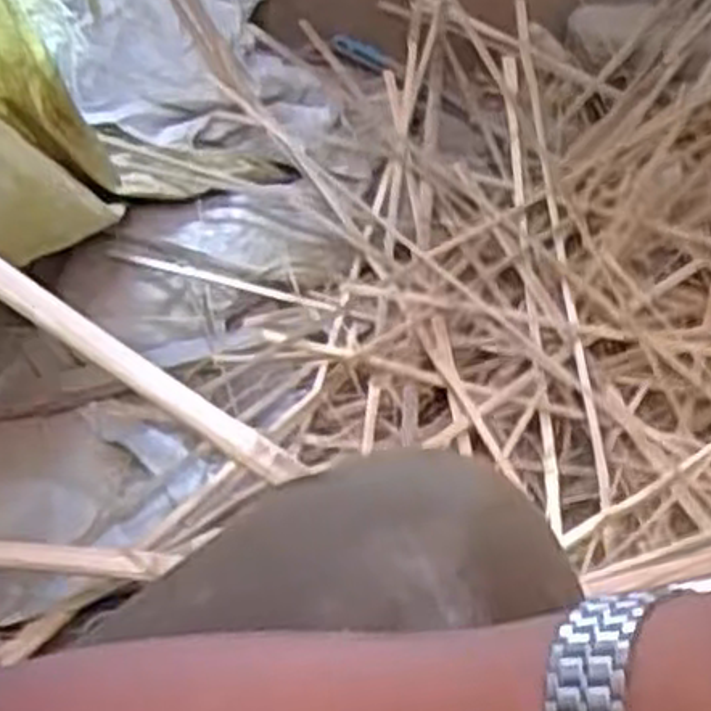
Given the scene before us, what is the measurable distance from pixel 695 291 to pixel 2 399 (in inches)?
26.36

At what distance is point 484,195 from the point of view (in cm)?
118.8

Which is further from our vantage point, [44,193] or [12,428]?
[12,428]

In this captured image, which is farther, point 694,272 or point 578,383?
point 694,272

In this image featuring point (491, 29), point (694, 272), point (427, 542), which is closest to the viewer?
point (427, 542)

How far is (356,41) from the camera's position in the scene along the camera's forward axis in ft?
4.83

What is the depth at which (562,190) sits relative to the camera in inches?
45.58

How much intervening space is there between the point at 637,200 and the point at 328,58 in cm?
47.1

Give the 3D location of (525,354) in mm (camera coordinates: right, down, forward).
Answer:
(153, -1, 1021)

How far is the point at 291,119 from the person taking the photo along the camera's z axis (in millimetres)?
1285

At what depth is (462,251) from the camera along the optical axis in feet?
3.55

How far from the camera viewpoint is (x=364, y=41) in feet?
4.82

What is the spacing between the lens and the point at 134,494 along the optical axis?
3.269 feet

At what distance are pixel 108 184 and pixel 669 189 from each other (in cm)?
59.1

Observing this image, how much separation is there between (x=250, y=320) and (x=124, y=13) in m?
0.41

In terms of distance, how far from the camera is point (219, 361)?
1022mm

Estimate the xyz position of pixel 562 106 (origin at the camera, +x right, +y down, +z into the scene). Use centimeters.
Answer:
(25.5, -30.7, 139.5)

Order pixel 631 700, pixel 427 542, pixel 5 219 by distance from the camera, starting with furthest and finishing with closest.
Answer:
pixel 5 219, pixel 427 542, pixel 631 700

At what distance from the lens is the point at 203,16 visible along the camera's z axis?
1.25 metres

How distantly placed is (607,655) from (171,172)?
969mm

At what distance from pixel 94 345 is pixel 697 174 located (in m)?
0.85

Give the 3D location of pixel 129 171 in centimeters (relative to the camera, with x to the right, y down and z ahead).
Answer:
(-21.3, -17.6, 111.8)
